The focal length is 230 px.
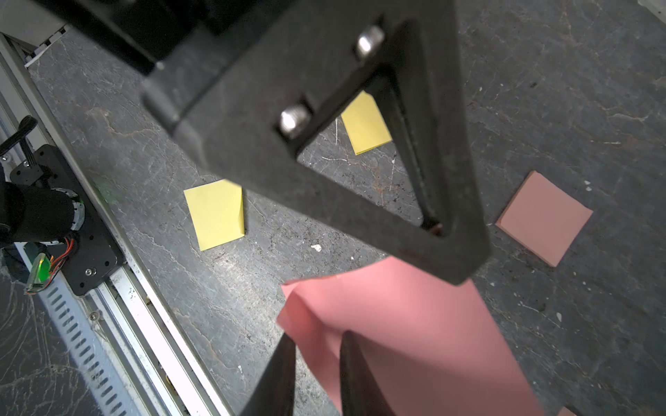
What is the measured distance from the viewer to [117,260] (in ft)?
0.982

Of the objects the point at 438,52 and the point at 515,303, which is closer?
the point at 438,52

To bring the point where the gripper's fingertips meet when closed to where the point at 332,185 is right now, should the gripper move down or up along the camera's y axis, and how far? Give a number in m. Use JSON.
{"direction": "up", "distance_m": 0.056}

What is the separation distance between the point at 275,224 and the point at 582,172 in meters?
0.383

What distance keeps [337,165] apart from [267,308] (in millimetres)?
189

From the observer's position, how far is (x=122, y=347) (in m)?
0.293

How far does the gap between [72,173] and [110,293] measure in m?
0.164

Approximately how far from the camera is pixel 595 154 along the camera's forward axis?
0.286 metres

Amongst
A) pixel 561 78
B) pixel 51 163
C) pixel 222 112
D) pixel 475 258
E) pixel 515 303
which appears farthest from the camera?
pixel 51 163

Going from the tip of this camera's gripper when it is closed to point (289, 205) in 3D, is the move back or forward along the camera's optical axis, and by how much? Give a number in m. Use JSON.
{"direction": "back", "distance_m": 0.041}

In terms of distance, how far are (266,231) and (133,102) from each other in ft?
0.857

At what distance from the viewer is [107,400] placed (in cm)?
28.6

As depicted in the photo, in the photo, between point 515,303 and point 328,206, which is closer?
point 328,206

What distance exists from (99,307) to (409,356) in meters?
0.392

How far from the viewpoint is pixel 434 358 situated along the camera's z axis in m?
0.078

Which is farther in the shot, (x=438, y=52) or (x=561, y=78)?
(x=561, y=78)

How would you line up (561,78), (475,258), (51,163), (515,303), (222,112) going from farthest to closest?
(51,163), (561,78), (515,303), (475,258), (222,112)

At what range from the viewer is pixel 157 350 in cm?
29.3

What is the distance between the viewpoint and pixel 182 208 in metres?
0.310

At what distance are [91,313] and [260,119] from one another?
15.95 inches

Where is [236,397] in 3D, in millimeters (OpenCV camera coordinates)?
(-102, 213, 281)

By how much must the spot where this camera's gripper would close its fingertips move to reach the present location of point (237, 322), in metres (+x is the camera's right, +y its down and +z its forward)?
(-0.103, 0.082, 0.195)

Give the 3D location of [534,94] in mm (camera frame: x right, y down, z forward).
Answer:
(273, -136, 298)

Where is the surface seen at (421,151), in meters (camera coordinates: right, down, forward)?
(0.027, -0.014, 0.063)

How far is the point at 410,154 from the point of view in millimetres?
70

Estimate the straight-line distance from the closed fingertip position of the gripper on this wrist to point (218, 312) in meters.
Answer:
0.246

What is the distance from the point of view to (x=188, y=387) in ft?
0.936
